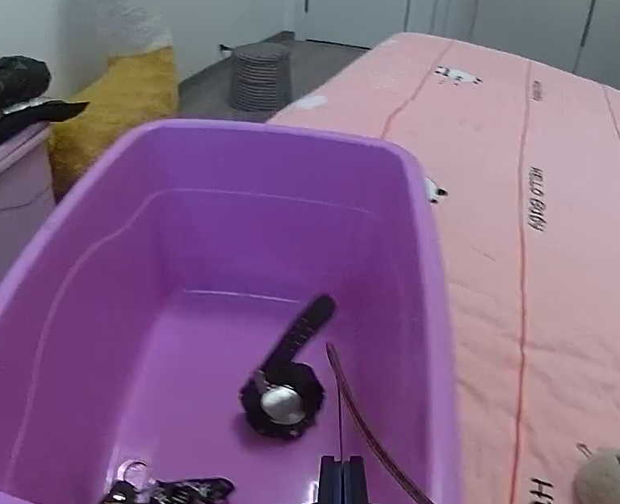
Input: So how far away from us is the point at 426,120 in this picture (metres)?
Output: 0.903
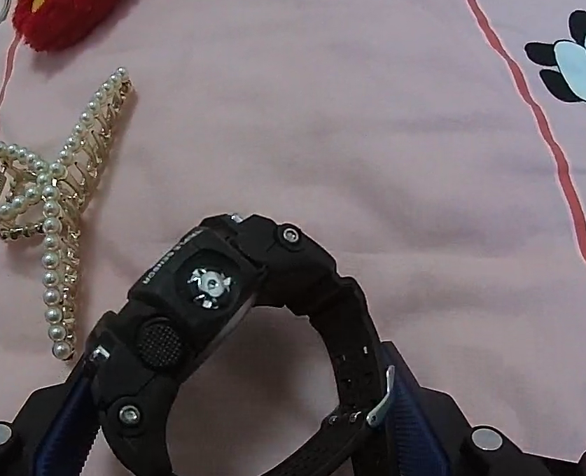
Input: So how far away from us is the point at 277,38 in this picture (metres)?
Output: 0.171
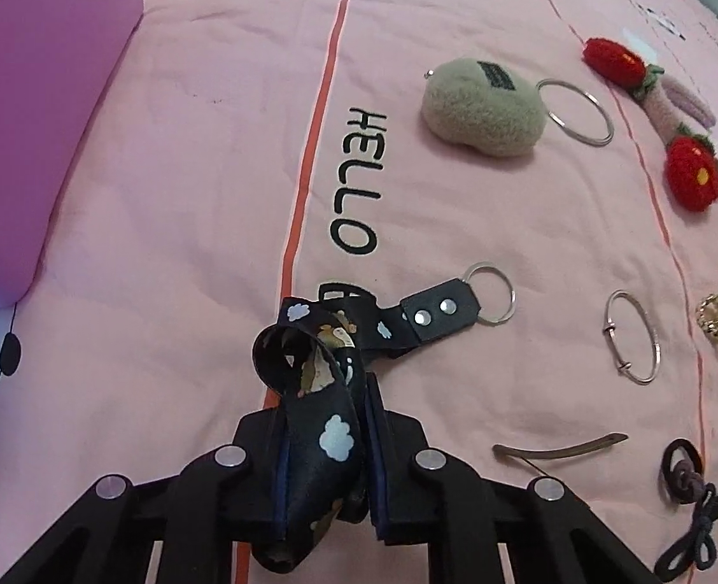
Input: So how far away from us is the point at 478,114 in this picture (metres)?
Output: 0.183
